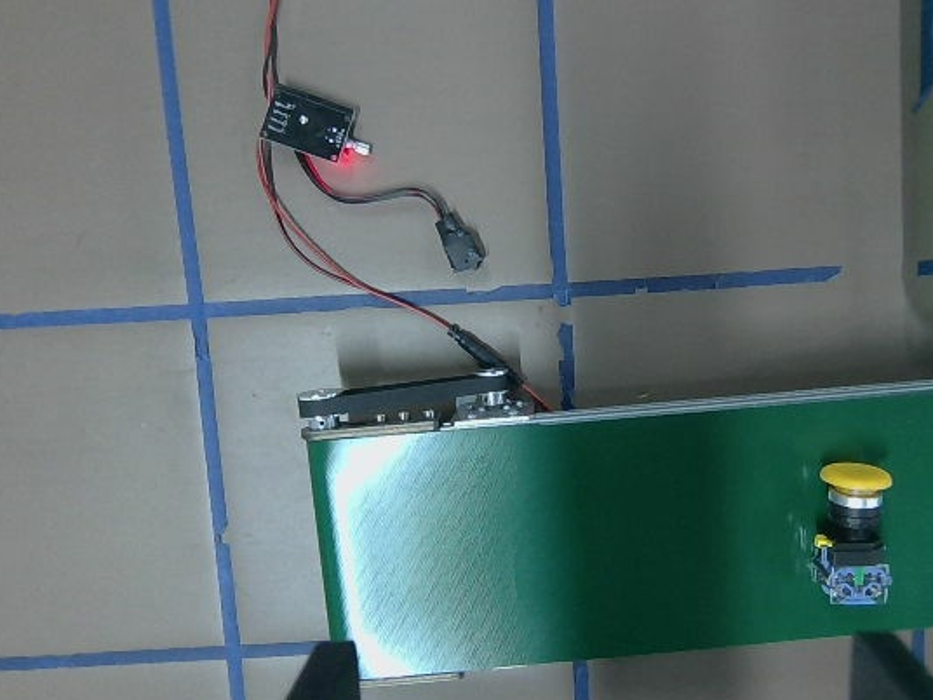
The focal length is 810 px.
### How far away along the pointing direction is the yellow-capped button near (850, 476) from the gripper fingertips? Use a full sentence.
The remaining forward travel before the fingers are even with the yellow-capped button near (850, 476) is 12.1 in.

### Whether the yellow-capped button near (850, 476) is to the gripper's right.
Yes.

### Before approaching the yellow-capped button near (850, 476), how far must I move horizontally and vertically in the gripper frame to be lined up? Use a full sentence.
The sideways and vertical offset from the gripper's axis to the yellow-capped button near (850, 476) is 6.6 in right and 1.6 in down.

